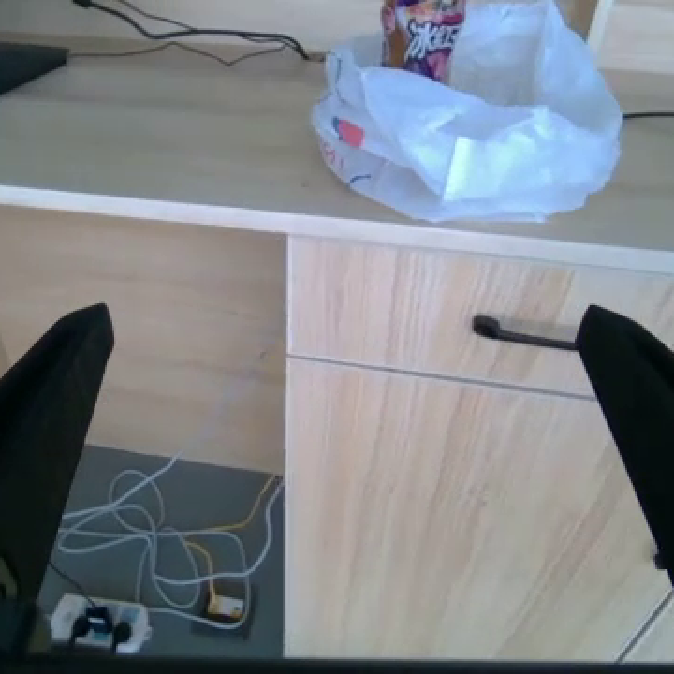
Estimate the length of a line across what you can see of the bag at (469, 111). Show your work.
True span ≈ 25.2 cm
Endpoints: (313, 111), (620, 111)
Apparent span = 620 - 313 = 307 px
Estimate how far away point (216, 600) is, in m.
1.189
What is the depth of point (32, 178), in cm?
52.6
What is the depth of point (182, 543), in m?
1.275
